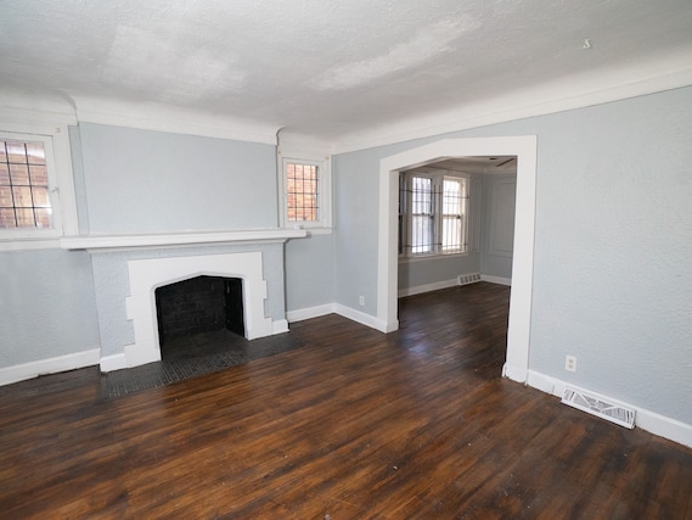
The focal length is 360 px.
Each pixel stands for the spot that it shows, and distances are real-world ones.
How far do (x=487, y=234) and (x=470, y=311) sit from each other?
9.03 feet

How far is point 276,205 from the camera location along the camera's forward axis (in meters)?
4.41

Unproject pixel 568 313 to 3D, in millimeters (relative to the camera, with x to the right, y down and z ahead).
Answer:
(1780, 427, 2769)

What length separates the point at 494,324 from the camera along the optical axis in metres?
4.65

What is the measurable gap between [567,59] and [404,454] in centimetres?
270

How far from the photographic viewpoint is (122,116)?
11.1 ft

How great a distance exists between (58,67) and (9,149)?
47.2 inches

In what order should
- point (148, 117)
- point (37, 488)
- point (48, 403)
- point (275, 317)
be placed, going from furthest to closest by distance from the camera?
point (275, 317) > point (148, 117) > point (48, 403) > point (37, 488)

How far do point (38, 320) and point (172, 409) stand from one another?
5.50 ft

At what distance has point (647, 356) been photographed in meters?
2.39

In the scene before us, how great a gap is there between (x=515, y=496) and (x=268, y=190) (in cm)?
371

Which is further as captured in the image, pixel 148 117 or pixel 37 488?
pixel 148 117

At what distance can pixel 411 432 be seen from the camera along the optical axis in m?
2.44

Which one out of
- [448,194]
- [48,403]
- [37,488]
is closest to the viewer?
[37,488]

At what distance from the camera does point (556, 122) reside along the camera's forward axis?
8.86 ft

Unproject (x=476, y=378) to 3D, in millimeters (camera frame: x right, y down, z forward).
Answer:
(1193, 1076, 3197)

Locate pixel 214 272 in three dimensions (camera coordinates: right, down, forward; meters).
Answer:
(-1.43, 0.13, 3.94)

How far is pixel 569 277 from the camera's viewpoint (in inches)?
108

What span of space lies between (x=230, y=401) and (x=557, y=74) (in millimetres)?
3465

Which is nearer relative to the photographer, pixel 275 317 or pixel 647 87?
pixel 647 87

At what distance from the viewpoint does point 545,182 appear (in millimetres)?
2798

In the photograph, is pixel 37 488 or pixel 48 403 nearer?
pixel 37 488

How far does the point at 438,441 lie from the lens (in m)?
2.35
